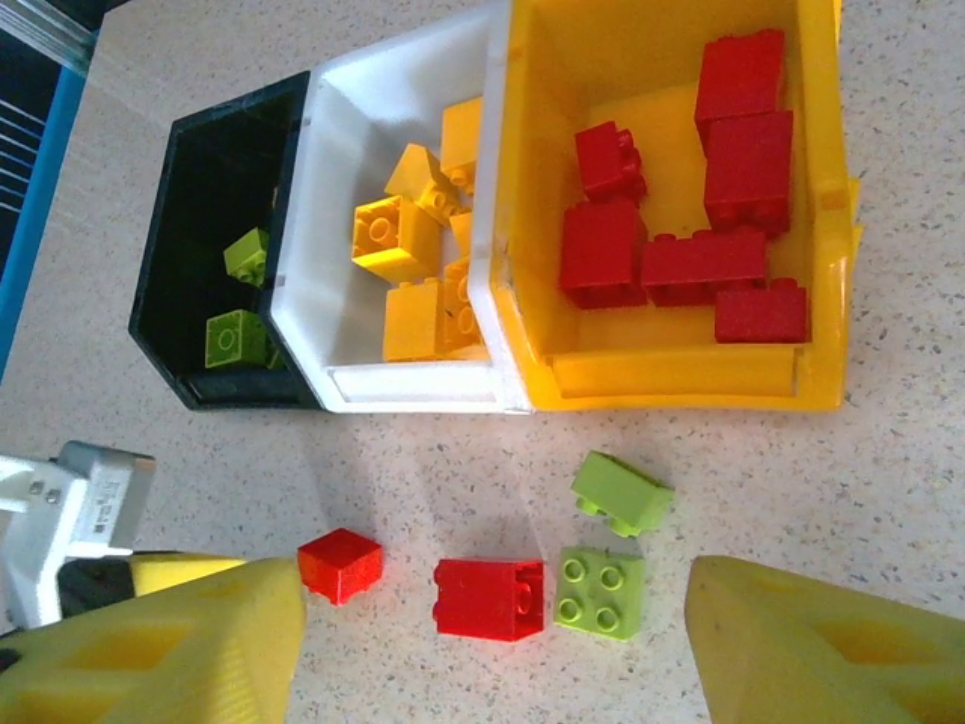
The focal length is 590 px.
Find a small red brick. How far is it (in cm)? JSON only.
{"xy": [340, 564], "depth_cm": 29.1}
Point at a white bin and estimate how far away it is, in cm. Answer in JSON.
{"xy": [407, 386], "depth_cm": 28.6}
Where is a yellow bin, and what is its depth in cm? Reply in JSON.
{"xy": [679, 377], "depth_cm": 22.5}
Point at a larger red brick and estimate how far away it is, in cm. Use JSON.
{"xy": [487, 598], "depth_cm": 25.1}
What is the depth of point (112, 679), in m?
0.058
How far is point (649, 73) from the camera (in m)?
0.285
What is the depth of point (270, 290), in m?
0.290
